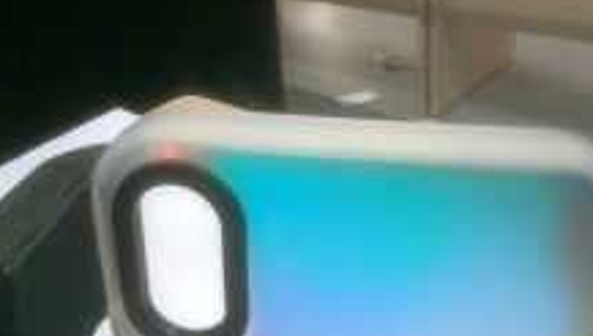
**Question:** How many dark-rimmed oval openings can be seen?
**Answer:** One

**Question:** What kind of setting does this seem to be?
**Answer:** Indoors

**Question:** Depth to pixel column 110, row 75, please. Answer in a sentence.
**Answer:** It's about 52.0 inches away.

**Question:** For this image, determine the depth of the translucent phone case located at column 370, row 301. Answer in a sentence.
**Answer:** I'd estimate 3.0 inches.

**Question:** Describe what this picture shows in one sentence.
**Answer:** A blurry close-up shows what looks like a phone case with a frosted edge, a blue-green back and a dark-rimmed oval opening, with dark and pale shapes behind it.

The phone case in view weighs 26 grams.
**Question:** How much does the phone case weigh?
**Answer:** 26 grams

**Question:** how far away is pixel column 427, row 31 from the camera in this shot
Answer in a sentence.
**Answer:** It's 69.5 inches away.

